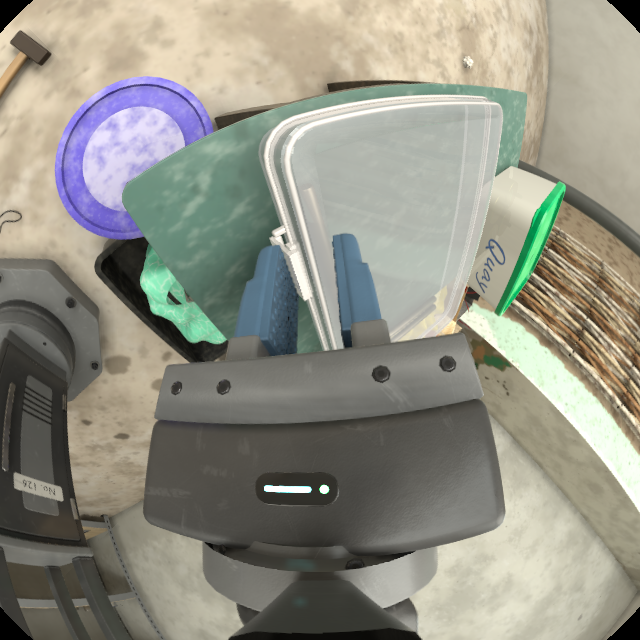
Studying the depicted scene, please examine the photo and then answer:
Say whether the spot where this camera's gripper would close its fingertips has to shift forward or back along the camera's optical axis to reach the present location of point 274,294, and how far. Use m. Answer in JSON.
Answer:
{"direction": "back", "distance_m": 0.030}

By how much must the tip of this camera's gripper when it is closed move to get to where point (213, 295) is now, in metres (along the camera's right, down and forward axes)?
(-0.056, 0.012, 0.006)

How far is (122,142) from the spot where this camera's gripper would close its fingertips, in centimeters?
25.8

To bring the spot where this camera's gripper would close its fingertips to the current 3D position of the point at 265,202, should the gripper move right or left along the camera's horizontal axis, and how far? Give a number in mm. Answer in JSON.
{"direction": "left", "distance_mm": 24}

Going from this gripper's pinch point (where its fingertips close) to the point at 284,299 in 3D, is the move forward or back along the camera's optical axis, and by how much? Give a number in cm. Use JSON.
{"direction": "back", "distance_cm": 1.9}

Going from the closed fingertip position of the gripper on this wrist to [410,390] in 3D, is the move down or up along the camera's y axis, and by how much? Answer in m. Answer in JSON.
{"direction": "down", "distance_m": 0.043}

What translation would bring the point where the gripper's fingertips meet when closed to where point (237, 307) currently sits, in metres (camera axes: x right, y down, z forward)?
(-0.046, 0.018, 0.022)

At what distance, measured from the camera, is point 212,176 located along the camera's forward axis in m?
0.095

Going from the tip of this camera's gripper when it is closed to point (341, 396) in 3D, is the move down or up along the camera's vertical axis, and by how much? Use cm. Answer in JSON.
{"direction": "down", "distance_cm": 4.5}

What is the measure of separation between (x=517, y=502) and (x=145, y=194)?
4.707ft

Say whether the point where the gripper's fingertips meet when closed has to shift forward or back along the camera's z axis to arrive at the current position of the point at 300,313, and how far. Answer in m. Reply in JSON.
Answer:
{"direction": "forward", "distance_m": 0.060}

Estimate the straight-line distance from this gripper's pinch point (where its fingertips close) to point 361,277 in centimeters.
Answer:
4.2

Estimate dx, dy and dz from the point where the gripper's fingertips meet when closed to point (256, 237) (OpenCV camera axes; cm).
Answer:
(-3.0, -1.7, 0.0)

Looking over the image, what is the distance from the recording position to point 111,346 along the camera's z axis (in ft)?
1.582

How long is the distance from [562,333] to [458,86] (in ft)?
3.375

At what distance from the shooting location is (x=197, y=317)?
45.7 centimetres

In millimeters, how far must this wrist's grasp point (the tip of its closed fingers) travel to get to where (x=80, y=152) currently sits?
283

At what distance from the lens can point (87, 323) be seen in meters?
0.374

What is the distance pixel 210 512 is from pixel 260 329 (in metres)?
0.060

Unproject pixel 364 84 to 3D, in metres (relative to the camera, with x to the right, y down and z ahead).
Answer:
(0.081, -0.430, 0.330)
